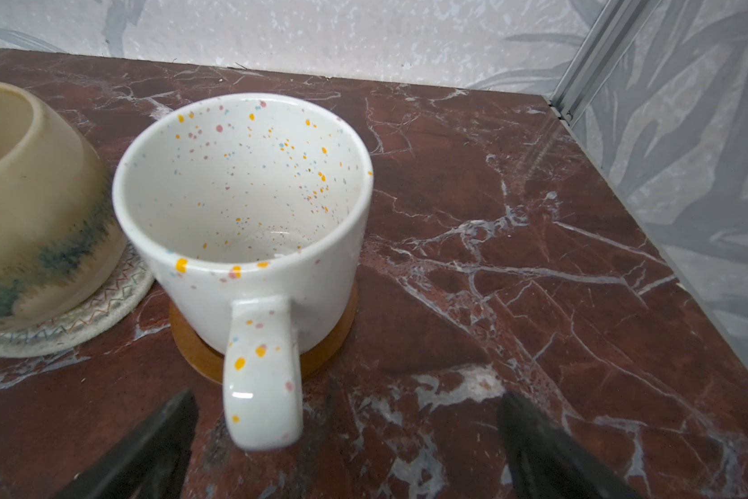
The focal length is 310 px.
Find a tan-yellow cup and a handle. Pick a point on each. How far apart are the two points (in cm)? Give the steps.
Tan-yellow cup: pixel (23, 235), depth ≈ 12.0 cm
Handle: pixel (262, 391), depth ≈ 7.3 cm
Offset in the image plane ≈ 11.2 cm
Depth offset = 12.0 - 7.3 = 4.7 cm
Distance = √(offset in the image plane² + depth offset²) = √(11.2² + 4.7²) = 12.1 cm
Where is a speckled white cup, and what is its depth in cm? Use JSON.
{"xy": [244, 179], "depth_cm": 15.5}
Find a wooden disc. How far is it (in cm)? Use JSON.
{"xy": [202, 357], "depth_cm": 15.8}
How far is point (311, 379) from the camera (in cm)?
16.6
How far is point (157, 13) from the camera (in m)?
0.369
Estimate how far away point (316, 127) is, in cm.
13.6
